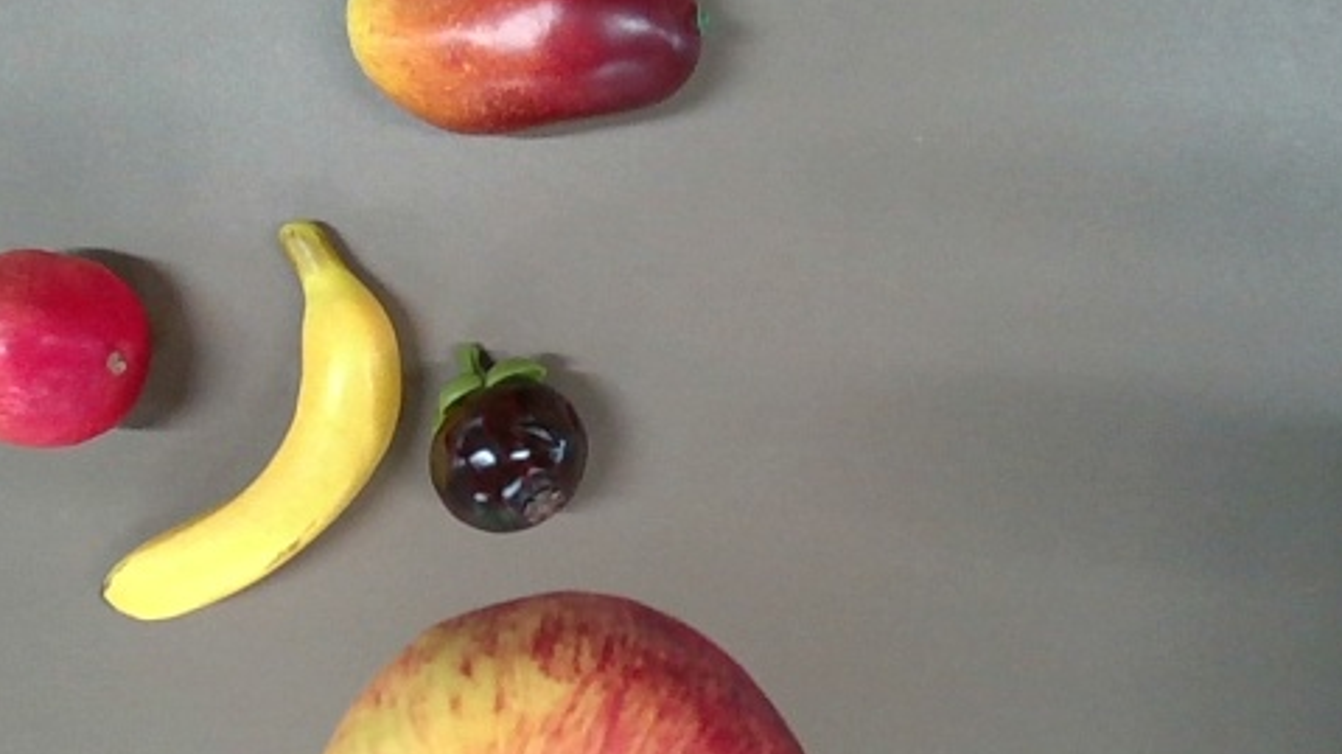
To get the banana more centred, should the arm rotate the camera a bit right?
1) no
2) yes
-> 1) no
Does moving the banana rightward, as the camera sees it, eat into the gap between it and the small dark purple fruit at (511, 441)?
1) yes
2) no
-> 1) yes
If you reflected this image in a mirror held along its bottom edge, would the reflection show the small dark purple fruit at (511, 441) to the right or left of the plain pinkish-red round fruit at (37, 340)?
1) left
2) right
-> 2) right
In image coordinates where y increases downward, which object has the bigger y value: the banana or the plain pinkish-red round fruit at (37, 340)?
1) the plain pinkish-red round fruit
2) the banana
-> 2) the banana
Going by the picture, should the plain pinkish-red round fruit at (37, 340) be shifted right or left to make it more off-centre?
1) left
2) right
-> 1) left
